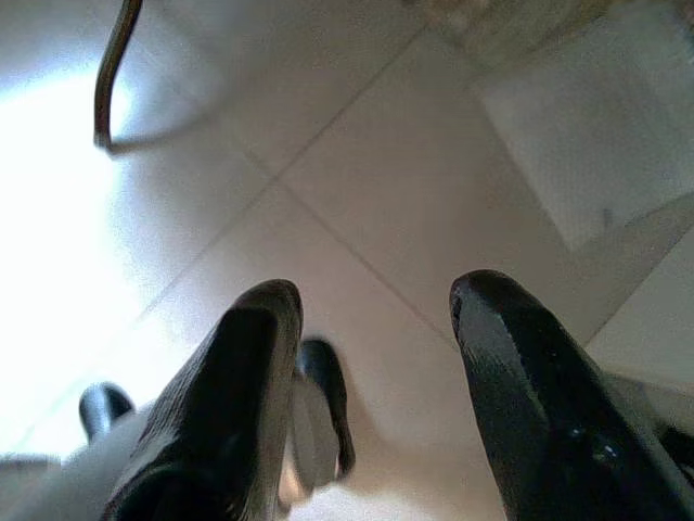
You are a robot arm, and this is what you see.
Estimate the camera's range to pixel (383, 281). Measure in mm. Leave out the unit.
652
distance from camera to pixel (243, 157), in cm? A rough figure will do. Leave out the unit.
65
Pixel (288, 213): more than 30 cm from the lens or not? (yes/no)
yes
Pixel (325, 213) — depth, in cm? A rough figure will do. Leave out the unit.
66
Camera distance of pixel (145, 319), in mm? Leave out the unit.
640
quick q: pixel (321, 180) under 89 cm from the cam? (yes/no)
yes
